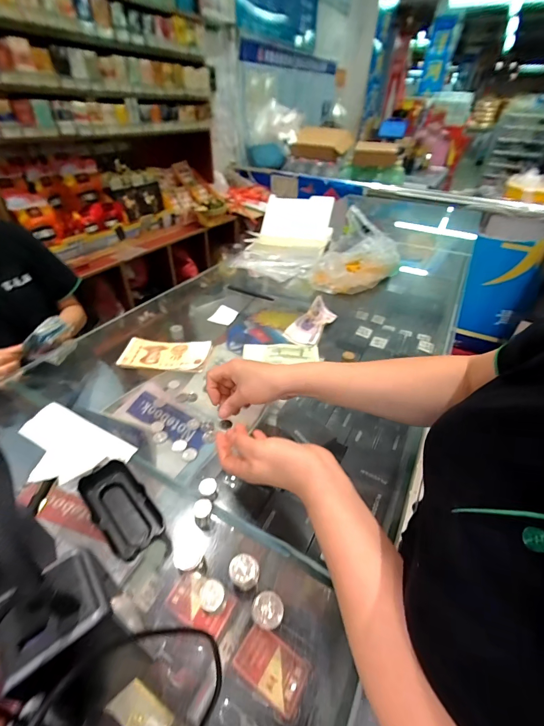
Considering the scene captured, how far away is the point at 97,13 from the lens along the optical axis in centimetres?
119.8

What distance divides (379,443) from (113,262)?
1.422m

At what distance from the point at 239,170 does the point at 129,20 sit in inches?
47.50

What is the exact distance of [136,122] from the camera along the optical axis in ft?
4.819

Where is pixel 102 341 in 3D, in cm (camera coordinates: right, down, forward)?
(-81.8, -10.5, 155.8)

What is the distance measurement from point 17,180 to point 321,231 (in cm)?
117.2

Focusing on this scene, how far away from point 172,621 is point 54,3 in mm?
1773

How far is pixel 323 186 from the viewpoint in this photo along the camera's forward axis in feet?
7.361

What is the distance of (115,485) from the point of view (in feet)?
1.207

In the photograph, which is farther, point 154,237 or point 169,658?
point 154,237

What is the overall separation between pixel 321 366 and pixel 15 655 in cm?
33.2

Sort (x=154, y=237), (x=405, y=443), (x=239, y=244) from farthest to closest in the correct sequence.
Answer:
(x=239, y=244), (x=154, y=237), (x=405, y=443)

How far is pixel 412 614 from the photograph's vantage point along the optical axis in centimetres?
21.2

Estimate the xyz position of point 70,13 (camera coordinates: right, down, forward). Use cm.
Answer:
(-69.9, -121.1, 111.8)

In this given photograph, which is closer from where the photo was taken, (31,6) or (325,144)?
(31,6)

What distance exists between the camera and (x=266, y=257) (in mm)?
885

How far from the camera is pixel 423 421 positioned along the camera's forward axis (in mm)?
378

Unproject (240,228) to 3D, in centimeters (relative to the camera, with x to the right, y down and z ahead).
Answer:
(-20.6, -87.6, 210.5)

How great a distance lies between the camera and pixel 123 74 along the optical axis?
134.9cm

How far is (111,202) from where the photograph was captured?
4.861 ft

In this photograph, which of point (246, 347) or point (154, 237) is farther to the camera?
point (154, 237)

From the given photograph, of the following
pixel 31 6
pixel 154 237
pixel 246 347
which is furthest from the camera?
pixel 154 237

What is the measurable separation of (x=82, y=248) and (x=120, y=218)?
244 millimetres
